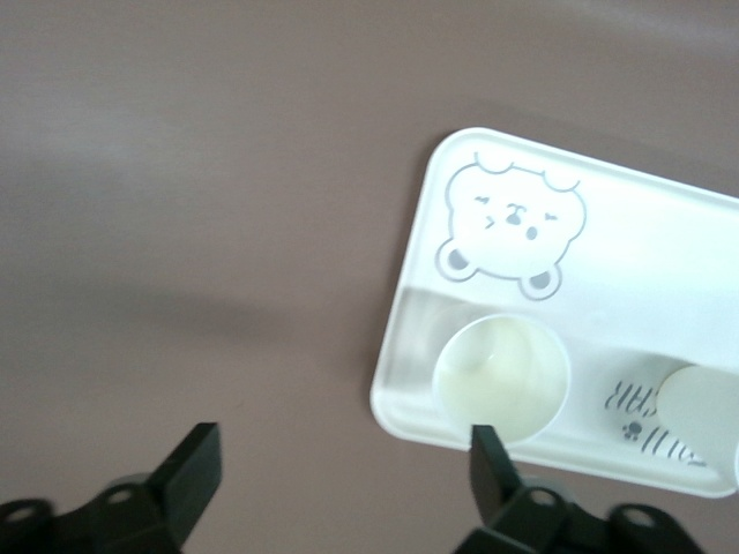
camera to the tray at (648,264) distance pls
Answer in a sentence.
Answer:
Measured from the camera, the tray at (648,264) is 323 millimetres away.
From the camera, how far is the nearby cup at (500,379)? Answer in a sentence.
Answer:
From where the picture was taken, the nearby cup at (500,379) is about 324 millimetres away.
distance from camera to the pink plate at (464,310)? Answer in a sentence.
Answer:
I don't see the pink plate anywhere in the frame.
